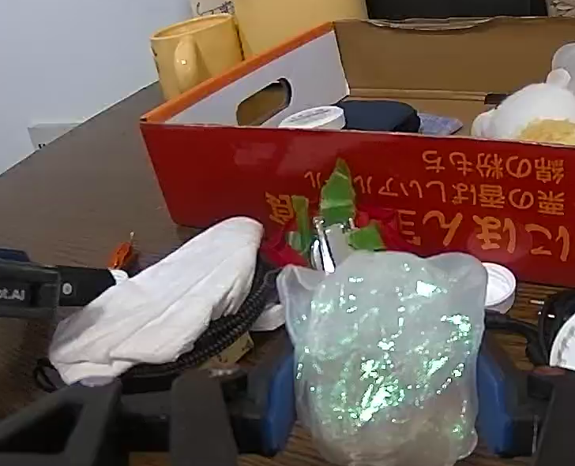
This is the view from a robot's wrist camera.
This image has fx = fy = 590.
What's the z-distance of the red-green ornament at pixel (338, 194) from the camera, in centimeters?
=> about 25.0 cm
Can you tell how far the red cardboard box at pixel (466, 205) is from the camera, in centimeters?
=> about 23.6 cm
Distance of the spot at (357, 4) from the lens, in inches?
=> about 22.5 in
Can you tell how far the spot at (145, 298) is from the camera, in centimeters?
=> about 24.5 cm
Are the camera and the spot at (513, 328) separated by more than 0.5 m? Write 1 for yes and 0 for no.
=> 0
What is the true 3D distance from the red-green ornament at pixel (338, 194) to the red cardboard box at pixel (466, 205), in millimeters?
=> about 54 mm
